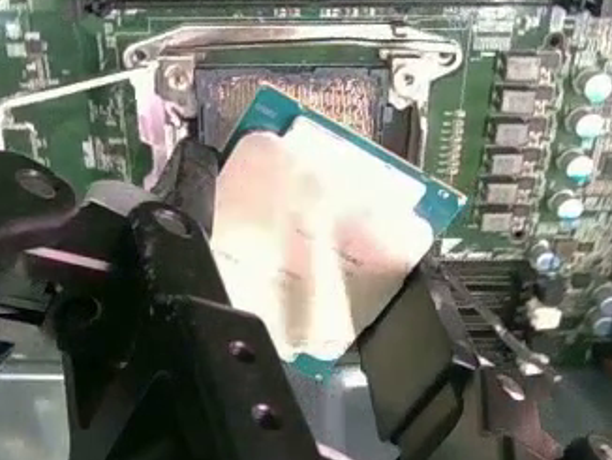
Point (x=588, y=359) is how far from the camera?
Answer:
29.4 centimeters.
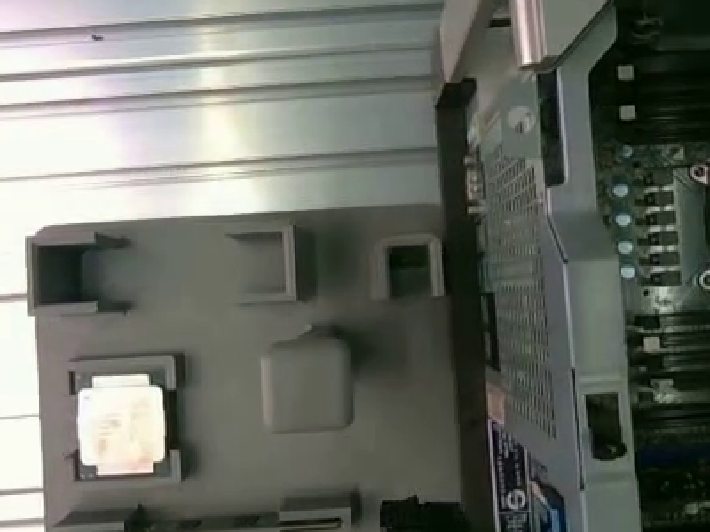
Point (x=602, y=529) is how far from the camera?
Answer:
20.2 centimeters.
